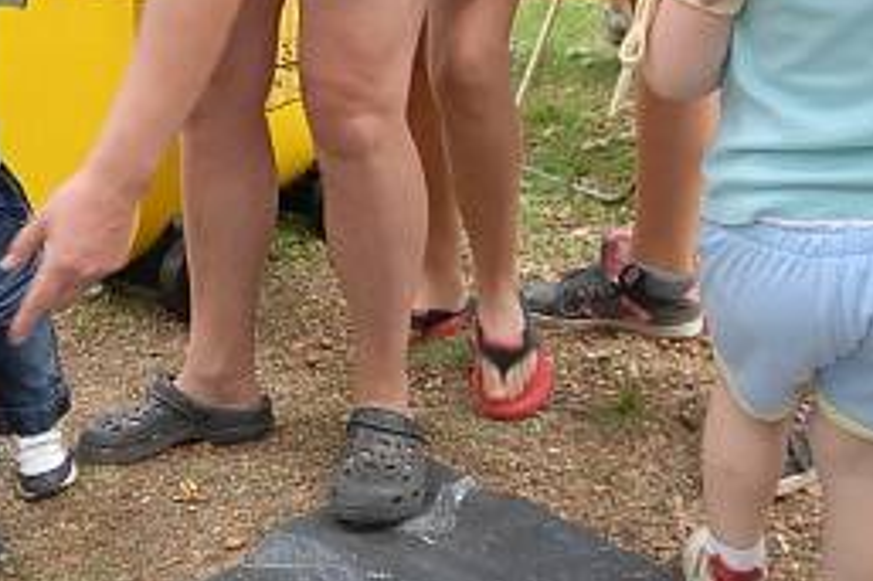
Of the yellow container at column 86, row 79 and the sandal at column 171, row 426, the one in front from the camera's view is the sandal.
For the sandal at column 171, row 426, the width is 0.3 feet.
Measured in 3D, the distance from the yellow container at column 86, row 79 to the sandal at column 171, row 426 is 1.8 feet.
